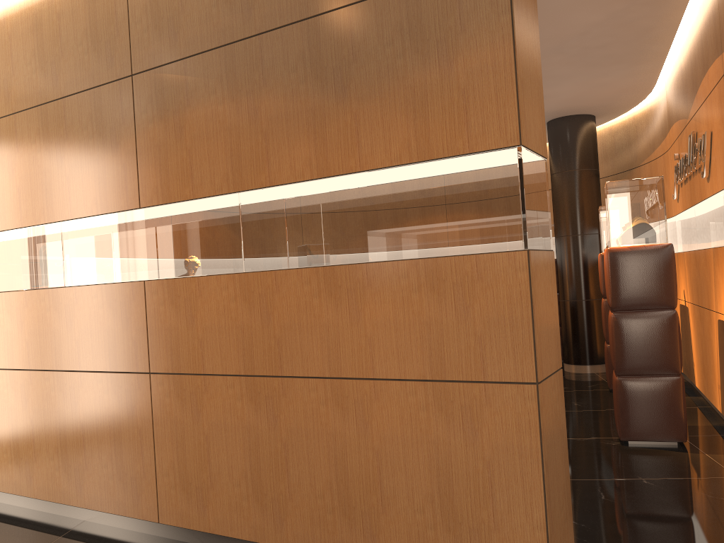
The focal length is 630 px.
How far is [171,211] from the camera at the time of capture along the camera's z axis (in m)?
3.38

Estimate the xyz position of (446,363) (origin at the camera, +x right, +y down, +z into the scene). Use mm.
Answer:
(349, 378, 2590)

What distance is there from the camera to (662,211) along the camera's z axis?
4648 mm

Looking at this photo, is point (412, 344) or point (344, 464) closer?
point (412, 344)

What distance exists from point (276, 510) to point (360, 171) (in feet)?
5.52

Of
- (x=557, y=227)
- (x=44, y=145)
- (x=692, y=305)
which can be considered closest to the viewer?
(x=44, y=145)

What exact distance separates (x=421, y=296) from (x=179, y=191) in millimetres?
1502

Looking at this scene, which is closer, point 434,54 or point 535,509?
point 535,509

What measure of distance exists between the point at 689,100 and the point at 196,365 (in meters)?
4.81

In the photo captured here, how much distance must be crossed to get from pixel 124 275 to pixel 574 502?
9.56 ft

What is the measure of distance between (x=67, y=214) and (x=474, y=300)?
103 inches

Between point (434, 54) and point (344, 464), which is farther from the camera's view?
point (344, 464)

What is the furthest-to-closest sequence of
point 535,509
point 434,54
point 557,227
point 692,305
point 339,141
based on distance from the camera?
point 557,227 → point 692,305 → point 339,141 → point 434,54 → point 535,509

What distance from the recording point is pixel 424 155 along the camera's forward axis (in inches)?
103

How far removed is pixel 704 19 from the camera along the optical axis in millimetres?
4704

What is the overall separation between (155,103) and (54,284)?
4.46 ft

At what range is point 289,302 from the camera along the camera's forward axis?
2989 millimetres

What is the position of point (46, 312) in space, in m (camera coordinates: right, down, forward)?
(-1.98, 0.26, 3.94)

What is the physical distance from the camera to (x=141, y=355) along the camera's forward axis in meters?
3.51

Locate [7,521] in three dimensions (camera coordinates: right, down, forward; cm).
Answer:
(-223, 158, 395)

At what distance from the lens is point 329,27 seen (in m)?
2.84

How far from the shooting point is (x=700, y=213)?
5.43 metres

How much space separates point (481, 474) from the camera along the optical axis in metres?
2.52
